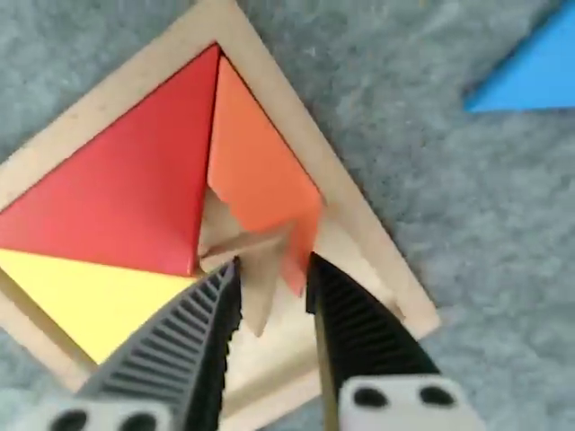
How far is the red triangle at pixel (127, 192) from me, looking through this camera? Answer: approximately 0.120 m
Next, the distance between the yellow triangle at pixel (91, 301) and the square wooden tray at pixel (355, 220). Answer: approximately 0.089 m
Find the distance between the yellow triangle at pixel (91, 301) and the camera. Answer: approximately 0.132 m
